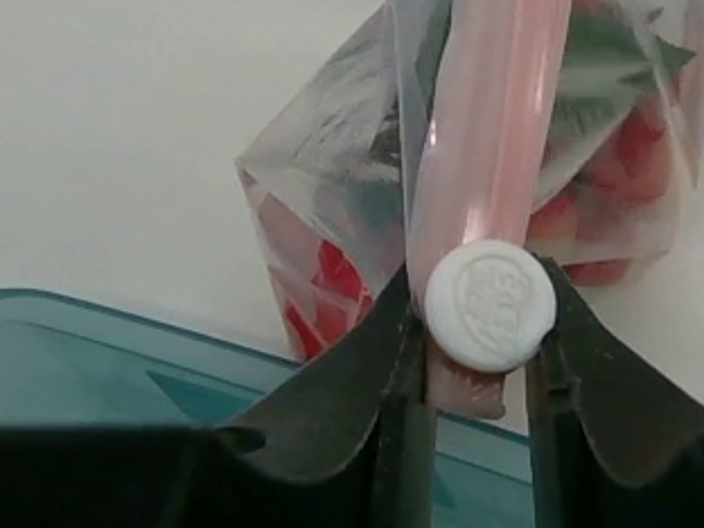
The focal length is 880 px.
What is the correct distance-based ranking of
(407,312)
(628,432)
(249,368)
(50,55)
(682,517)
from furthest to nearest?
(50,55), (249,368), (407,312), (628,432), (682,517)

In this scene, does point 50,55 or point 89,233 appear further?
point 50,55

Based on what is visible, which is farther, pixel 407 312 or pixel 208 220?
pixel 208 220

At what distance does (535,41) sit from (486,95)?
11mm

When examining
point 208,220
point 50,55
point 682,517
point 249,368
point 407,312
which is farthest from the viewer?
point 50,55

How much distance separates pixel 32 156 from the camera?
538 millimetres

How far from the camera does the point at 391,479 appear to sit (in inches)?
3.20

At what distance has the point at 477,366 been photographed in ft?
0.346

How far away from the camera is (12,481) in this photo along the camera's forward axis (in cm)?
3.6

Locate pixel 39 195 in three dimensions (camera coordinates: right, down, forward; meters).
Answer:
(-0.171, -0.040, 0.521)

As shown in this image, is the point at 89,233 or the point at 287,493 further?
the point at 89,233

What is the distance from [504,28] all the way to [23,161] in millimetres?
464

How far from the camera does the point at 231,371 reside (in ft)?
1.107

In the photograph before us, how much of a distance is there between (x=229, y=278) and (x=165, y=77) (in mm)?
150

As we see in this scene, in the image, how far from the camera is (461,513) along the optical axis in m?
0.352

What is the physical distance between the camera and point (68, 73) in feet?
1.845

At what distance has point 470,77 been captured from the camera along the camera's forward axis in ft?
0.407

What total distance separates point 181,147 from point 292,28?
3.77 inches

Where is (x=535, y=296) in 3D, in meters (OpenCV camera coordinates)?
(0.022, 0.004, 0.106)

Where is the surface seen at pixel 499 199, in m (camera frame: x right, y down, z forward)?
(0.019, -0.008, 0.115)

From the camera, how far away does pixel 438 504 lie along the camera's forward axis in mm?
358

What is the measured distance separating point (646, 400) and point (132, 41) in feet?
1.716

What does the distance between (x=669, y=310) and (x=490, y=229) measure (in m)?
0.283
